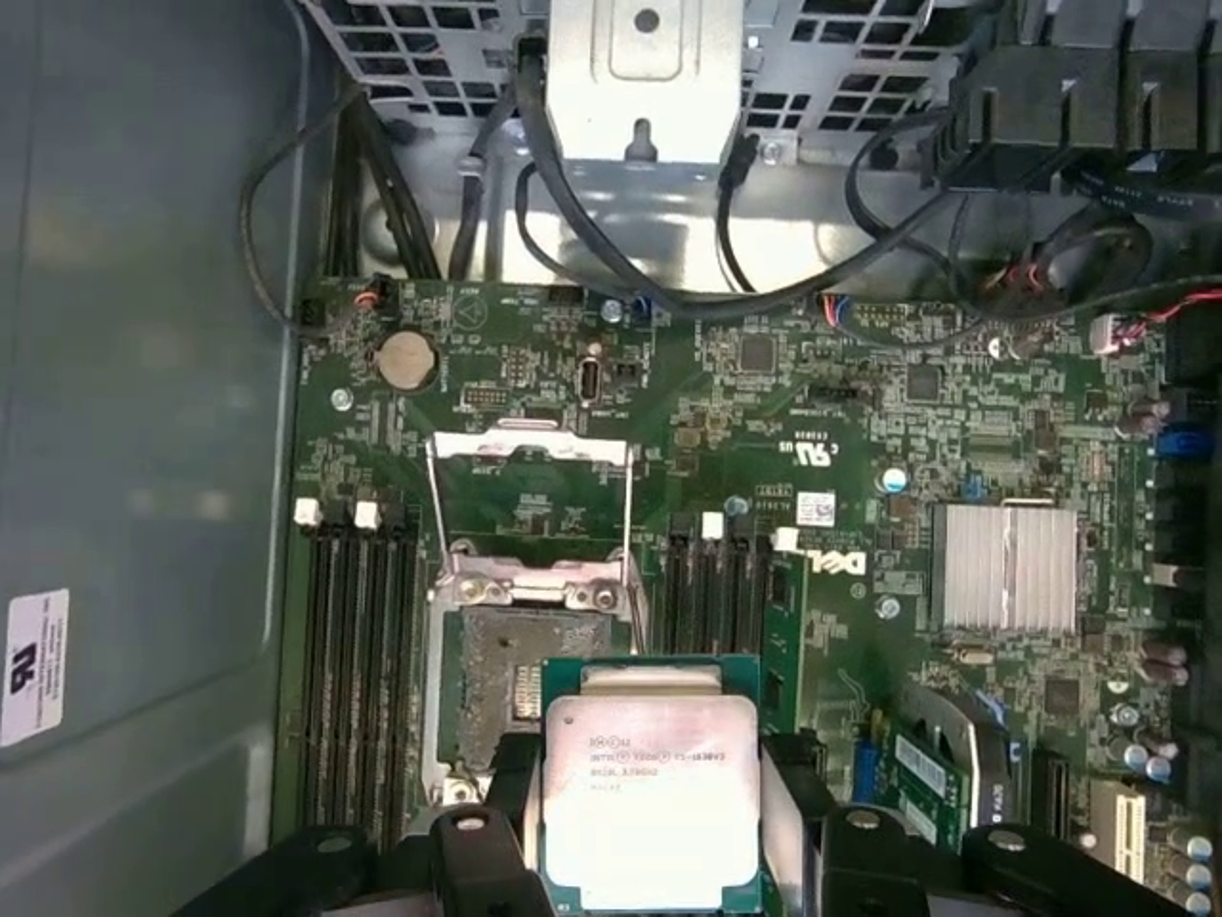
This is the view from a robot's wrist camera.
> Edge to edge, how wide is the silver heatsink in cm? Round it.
5cm wide.
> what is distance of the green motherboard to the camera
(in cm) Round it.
Approximately 26cm.
